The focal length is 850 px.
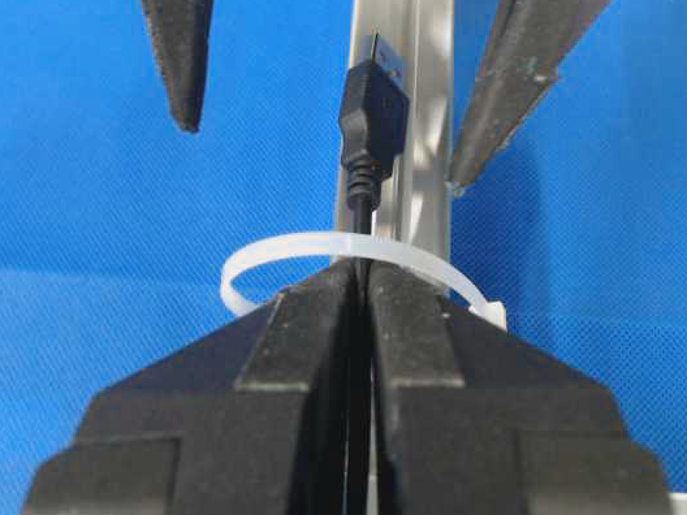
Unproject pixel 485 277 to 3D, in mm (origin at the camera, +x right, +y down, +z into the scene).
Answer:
(40, 6, 238)

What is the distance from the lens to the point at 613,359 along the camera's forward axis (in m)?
0.23

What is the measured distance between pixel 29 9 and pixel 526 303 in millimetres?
193

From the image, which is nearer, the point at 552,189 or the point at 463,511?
the point at 463,511

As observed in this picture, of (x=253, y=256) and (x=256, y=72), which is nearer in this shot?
(x=253, y=256)

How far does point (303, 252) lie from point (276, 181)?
0.345 feet

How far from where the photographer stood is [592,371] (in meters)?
0.22

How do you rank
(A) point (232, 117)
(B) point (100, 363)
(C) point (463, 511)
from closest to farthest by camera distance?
(C) point (463, 511)
(B) point (100, 363)
(A) point (232, 117)

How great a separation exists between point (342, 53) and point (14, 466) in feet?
0.52

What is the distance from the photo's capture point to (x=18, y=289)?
23.8 cm

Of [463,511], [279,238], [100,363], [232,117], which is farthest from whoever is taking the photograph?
[232,117]

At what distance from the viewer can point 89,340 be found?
0.23 meters

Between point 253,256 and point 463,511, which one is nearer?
point 463,511

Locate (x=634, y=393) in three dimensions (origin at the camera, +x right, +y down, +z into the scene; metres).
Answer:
(0.077, 0.036, 0.221)

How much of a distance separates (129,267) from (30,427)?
0.165ft

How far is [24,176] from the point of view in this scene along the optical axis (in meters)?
0.26

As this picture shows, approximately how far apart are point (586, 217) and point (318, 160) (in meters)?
0.08

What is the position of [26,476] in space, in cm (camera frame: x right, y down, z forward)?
(-7.9, 5.5, 21.3)

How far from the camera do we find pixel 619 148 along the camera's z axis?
25.9 cm

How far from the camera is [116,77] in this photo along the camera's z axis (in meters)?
0.27

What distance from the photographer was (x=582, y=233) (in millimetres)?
245

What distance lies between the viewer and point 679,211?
0.814 ft

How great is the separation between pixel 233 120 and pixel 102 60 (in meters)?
0.05
